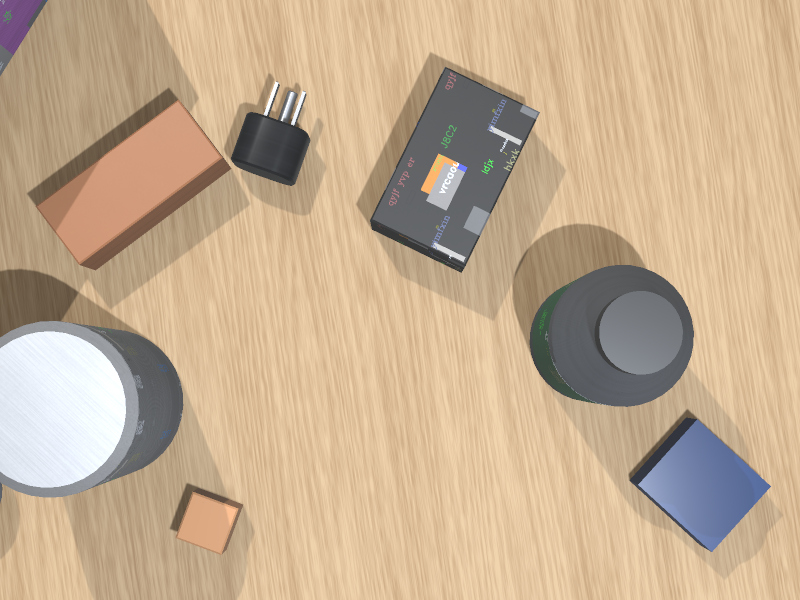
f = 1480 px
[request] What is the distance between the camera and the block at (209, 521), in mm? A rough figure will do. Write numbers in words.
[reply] six hundred forty-nine millimetres
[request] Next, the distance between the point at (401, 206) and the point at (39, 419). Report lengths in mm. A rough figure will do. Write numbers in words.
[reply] one hundred seventy-nine millimetres
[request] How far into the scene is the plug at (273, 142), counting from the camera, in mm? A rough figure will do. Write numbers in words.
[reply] six hundred forty-six millimetres
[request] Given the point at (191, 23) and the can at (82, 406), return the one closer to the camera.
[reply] the can at (82, 406)
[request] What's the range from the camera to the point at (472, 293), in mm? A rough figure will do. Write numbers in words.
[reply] six hundred seventy-five millimetres
